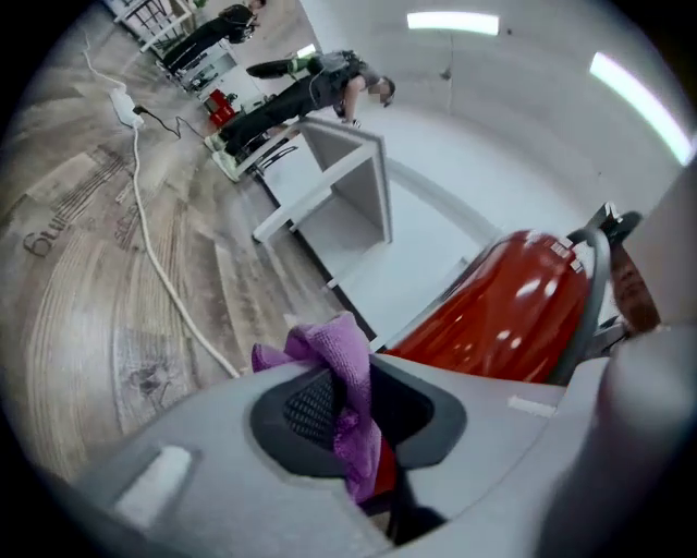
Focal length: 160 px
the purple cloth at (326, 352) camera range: 9 centimetres
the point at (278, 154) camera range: 236 centimetres
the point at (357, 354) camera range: 9 centimetres
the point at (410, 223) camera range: 156 centimetres
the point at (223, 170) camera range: 76 centimetres
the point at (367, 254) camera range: 155 centimetres
